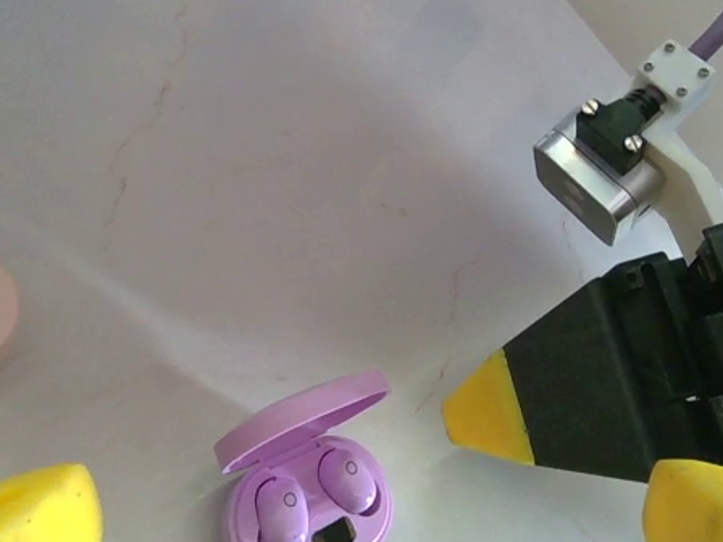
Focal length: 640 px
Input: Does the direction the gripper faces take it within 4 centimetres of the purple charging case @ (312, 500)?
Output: No
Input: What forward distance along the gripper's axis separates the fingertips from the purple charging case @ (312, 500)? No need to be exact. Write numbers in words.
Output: Eight centimetres
